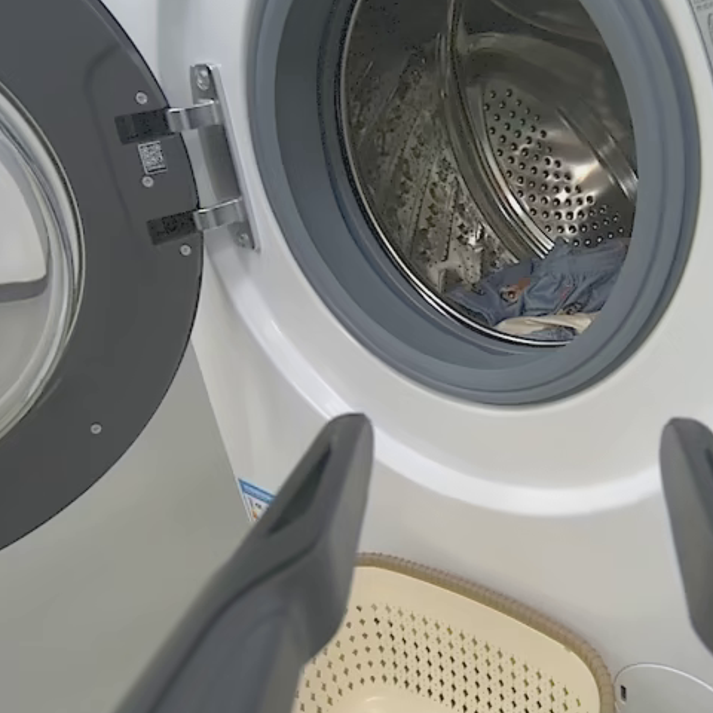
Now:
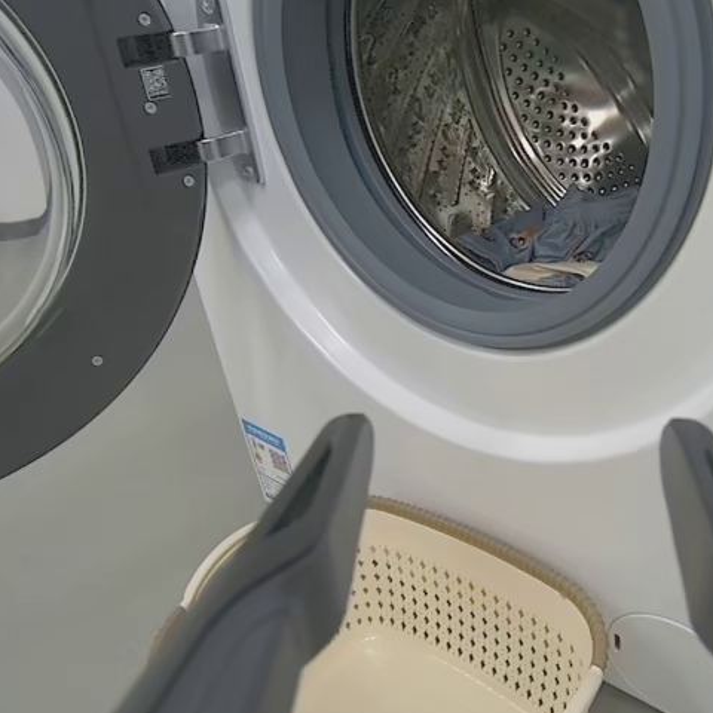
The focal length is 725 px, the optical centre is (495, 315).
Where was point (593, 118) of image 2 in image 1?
[576, 172]
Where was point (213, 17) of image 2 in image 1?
[207, 93]
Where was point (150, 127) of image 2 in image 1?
[148, 199]
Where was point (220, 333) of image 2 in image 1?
[217, 400]
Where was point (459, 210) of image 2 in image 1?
[449, 265]
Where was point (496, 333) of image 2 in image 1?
[493, 389]
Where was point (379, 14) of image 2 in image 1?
[368, 82]
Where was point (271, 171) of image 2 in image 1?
[265, 237]
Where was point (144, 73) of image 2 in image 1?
[141, 149]
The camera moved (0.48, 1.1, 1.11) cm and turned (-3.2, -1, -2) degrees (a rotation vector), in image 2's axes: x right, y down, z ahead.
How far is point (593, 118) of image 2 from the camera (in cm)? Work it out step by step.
In image 1: (576, 172)
Lens distortion: small
With the camera's turn undone = (576, 172) rotated by (3.2, 1, 2) degrees = (596, 132)
Disparity in y = 132 - 118 = 14 px
Pixels from centre = 132 - 315 = -183 px
Depth = (focal length · move down - pixels from centre · move ahead) / disparity = (725 · 1.1 - (-183) · 1.11) / 14 = (797.5 - (-203.13)) / 14 = 1000.63 / 14 = 71.5 cm
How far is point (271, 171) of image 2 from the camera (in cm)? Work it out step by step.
In image 1: (265, 237)
Lens distortion: small
With the camera's turn undone = (265, 237) rotated by (3.2, 1, 2) degrees = (281, 188)
Disparity in y = 188 - 171 = 17 px
Pixels from centre = 188 - 315 = -127 px
Depth = (focal length · move down - pixels from centre · move ahead) / disparity = (725 · 1.1 - (-127) · 1.11) / 17 = (797.5 - (-140.97)) / 17 = 938.47 / 17 = 55.2 cm
